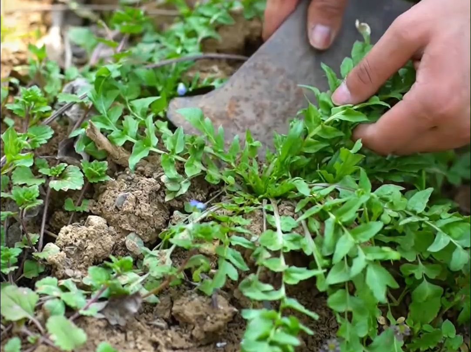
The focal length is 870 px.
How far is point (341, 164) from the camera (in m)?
0.555
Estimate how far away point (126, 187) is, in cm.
56.9
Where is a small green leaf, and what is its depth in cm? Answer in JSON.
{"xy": [379, 281], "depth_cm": 50.2}
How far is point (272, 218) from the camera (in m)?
0.540
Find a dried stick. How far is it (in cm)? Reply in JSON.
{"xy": [196, 57], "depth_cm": 67.7}
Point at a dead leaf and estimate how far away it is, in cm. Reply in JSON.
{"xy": [122, 309], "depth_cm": 50.6}
